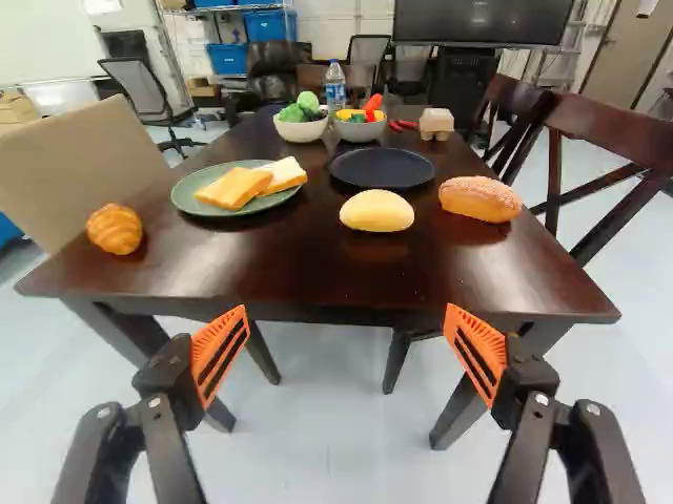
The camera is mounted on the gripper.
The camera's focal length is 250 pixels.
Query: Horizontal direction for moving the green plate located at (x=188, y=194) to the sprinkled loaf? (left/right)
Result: right
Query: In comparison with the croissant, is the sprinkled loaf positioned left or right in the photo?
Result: right
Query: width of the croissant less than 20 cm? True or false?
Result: True
